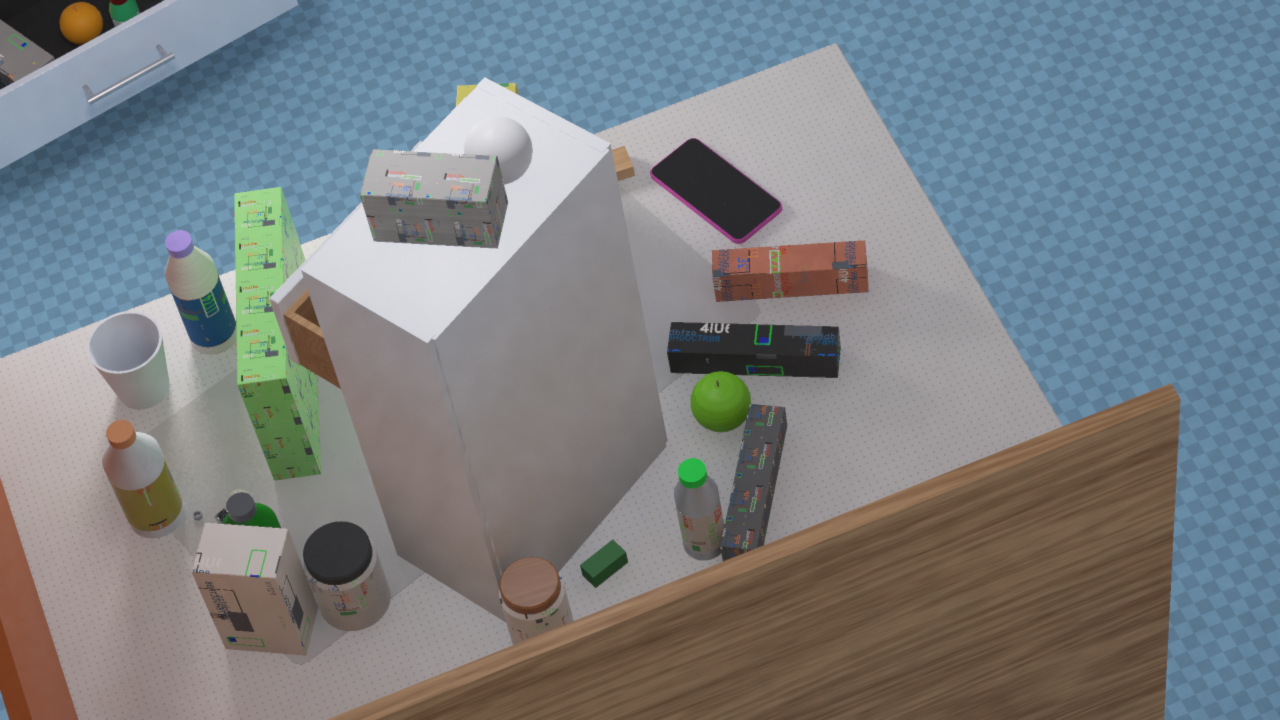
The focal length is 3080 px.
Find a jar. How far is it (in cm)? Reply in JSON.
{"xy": [346, 576], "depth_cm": 324.8}
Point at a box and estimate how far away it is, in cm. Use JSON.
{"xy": [260, 340], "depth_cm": 333.8}
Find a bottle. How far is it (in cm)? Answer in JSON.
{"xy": [698, 510], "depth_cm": 325.6}
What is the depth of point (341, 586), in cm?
326.0
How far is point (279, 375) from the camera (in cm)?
330.8
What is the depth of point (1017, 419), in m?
3.397
